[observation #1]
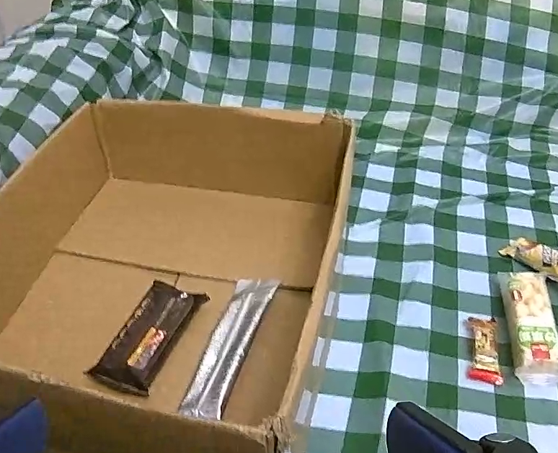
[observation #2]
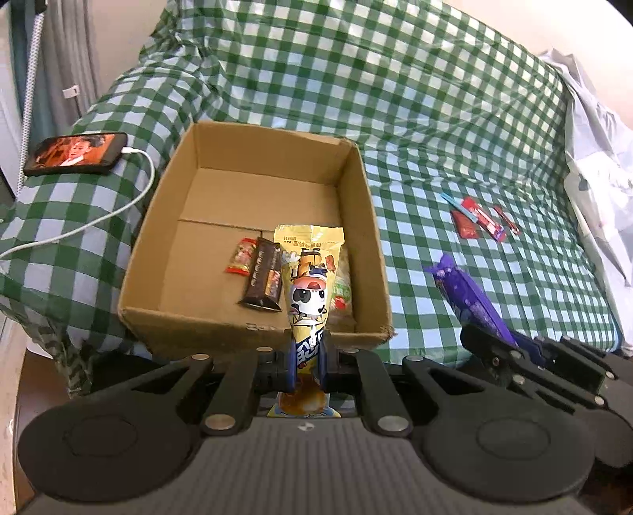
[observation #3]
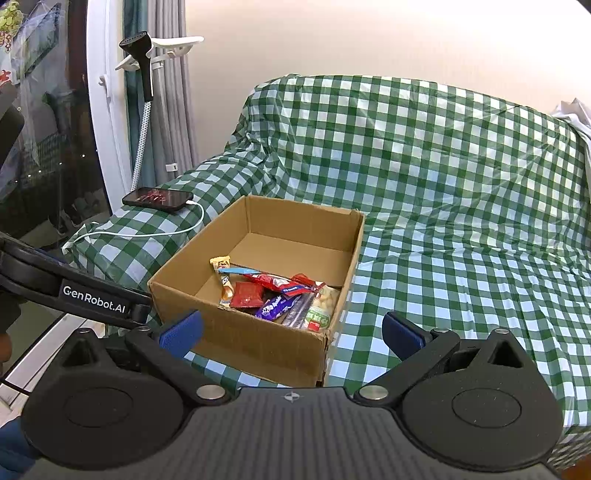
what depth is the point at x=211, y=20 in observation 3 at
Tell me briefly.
Looks like 33.4 inches.

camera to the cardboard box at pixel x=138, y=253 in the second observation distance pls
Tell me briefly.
About 11.2 inches from the camera.

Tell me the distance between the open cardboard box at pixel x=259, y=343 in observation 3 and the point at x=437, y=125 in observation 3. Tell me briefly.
It comes to 30.2 inches.

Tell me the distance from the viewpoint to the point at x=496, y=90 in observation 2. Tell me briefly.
Estimated at 24.4 inches.

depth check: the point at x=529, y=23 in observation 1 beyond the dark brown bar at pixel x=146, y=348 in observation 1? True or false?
true

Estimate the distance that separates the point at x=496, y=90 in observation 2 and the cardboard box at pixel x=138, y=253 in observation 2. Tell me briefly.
~37.5 inches

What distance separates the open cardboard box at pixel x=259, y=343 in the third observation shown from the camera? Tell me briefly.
13.9 inches.

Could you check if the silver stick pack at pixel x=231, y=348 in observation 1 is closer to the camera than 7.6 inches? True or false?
false

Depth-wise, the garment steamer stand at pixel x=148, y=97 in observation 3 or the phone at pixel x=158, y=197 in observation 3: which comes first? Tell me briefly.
Should be the phone.

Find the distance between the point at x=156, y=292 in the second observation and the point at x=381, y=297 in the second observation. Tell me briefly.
About 11.1 inches, straight-line.

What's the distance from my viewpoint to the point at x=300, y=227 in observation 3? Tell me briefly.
Approximately 25.3 inches.

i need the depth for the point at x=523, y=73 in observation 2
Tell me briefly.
Close to 22.5 inches.

